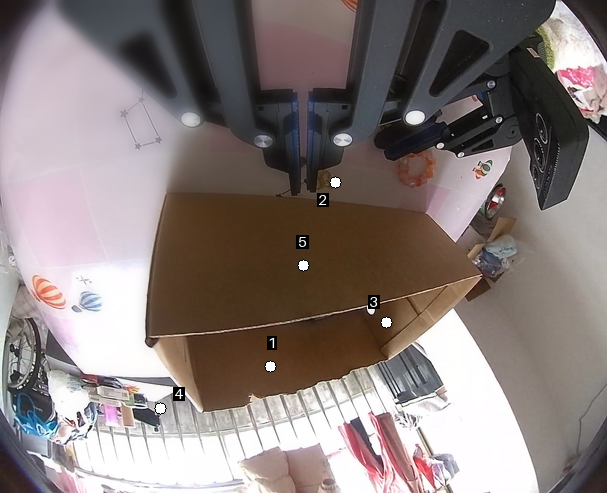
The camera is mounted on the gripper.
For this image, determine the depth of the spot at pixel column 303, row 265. It's roughly 127 millimeters from the lens.
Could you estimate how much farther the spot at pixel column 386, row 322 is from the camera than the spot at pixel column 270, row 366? It's 64 millimeters farther away.
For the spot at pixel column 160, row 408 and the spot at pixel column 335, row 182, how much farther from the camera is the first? Close to 971 millimeters.
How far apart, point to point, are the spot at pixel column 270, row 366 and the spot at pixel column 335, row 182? 240 millimeters
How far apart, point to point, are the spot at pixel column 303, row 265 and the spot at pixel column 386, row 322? approx 273 millimeters
